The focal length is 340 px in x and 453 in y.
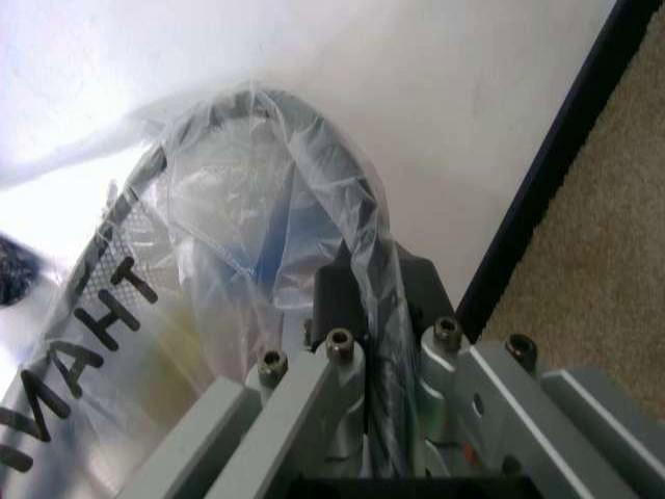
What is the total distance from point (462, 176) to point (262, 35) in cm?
25.9

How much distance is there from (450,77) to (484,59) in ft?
0.144

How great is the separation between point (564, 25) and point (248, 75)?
366 millimetres

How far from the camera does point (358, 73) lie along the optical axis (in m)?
0.351

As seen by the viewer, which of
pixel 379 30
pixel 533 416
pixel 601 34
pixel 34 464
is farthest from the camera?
pixel 601 34

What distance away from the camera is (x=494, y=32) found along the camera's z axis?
1.223 feet

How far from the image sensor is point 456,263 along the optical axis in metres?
0.443

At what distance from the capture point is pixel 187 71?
0.315 m

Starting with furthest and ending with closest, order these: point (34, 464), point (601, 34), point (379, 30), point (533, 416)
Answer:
point (601, 34), point (379, 30), point (34, 464), point (533, 416)

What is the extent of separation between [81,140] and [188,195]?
21.9 centimetres

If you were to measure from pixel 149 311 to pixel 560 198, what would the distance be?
0.473m

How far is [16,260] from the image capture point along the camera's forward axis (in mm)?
305

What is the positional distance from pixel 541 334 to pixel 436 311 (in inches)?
15.16

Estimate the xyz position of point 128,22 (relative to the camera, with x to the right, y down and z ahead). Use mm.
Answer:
(-178, -152, 294)

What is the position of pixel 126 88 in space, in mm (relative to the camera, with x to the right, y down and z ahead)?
(-187, -113, 307)

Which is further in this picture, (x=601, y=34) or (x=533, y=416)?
(x=601, y=34)

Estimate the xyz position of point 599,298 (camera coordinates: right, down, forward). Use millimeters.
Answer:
(294, 38, 364)

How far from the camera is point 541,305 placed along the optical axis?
0.416 metres

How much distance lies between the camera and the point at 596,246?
14.97 inches

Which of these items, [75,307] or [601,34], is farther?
[601,34]

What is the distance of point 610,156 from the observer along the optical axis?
0.393m

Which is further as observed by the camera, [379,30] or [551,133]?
[551,133]

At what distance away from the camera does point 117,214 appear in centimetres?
18.4
